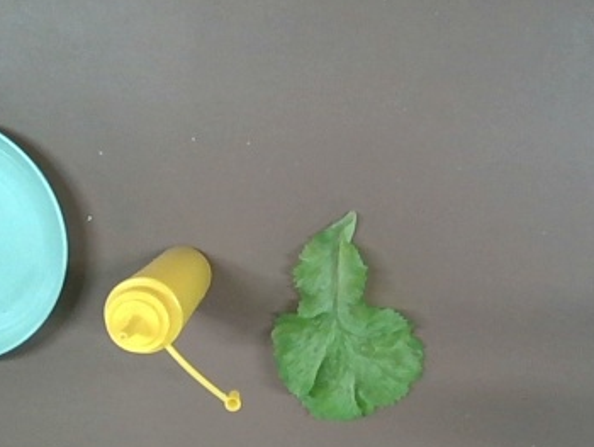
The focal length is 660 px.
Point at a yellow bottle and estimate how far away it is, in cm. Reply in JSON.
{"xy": [150, 308], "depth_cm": 38.6}
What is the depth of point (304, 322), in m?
0.530
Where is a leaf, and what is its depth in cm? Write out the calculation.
Pixel: (350, 356)
Edge pixels: (299, 258), (376, 408)
Span in pixels = √((376 − 299)² + (408 − 258)²) = 169 px
Actual span ≈ 14.1 cm
Distance = focal length × actual span / span in pixels = 660 × 14.1 / 169 = 55.1 cm
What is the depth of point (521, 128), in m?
0.506
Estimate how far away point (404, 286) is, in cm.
53.4
